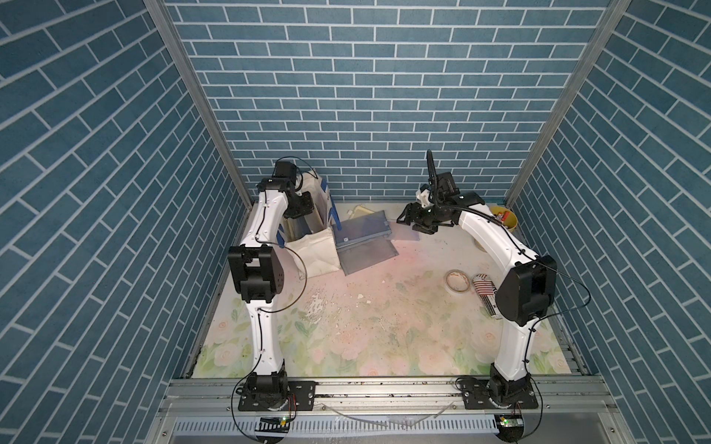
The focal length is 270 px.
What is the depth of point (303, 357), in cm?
82.2
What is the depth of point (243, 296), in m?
0.601
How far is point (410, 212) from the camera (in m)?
0.814
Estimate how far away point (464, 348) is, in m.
0.839
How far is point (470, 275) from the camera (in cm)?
99.4
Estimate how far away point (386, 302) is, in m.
0.934
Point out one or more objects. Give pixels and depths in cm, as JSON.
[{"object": "aluminium front rail", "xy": [441, 397], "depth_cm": 76.8}]
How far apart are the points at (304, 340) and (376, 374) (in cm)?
24.3
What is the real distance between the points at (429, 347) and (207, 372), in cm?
66.0
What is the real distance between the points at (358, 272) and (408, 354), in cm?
32.3
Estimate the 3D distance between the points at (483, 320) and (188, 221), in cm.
99.5
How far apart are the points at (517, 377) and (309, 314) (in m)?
0.609
